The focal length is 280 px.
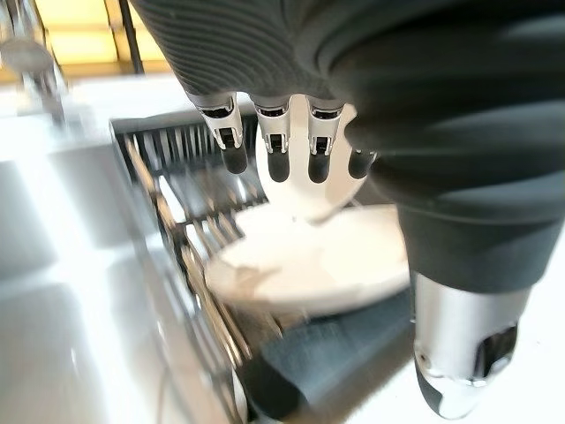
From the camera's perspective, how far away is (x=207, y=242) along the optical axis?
339 mm

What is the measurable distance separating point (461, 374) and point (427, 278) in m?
0.026

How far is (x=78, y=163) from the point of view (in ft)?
1.195

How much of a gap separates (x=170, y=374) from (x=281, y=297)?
11.22 inches

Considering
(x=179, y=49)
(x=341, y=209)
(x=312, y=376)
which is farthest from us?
(x=341, y=209)

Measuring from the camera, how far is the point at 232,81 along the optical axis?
0.270 ft

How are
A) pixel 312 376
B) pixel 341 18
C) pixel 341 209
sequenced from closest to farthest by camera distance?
pixel 341 18, pixel 312 376, pixel 341 209

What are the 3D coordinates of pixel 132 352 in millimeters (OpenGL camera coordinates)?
(-208, -167, -371)

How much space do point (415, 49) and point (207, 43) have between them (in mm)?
48

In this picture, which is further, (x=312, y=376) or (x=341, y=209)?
(x=341, y=209)

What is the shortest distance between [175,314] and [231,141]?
1.151ft

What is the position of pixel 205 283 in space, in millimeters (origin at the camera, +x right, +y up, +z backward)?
(-69, -45, -228)

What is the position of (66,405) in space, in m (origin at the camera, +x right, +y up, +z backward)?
(-0.262, -0.210, -0.324)

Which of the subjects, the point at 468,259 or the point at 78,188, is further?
the point at 78,188

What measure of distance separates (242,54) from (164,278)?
45.1 centimetres

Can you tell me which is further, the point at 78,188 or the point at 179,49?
the point at 78,188

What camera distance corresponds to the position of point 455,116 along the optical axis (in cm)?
4.5

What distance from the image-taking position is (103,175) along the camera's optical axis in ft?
1.280

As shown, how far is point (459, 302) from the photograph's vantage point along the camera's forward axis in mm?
61

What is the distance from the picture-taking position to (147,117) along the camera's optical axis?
0.375 meters

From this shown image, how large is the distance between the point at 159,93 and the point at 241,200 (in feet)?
0.675

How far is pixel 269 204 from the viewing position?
388 mm

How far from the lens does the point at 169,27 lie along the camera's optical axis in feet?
0.206
